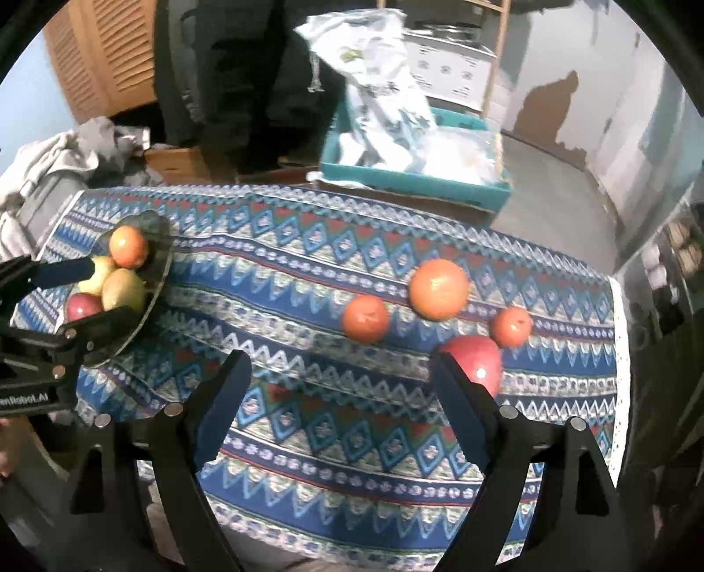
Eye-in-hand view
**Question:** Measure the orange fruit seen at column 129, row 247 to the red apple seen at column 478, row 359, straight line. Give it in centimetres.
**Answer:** 43

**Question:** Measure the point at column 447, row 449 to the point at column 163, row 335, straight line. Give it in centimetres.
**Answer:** 33

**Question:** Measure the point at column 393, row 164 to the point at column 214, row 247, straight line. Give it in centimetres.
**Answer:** 34

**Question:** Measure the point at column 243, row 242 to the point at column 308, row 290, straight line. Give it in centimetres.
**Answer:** 10

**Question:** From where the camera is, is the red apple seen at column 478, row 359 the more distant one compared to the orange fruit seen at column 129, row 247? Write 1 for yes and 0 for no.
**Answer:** 0

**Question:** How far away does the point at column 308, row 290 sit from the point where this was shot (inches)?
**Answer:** 12

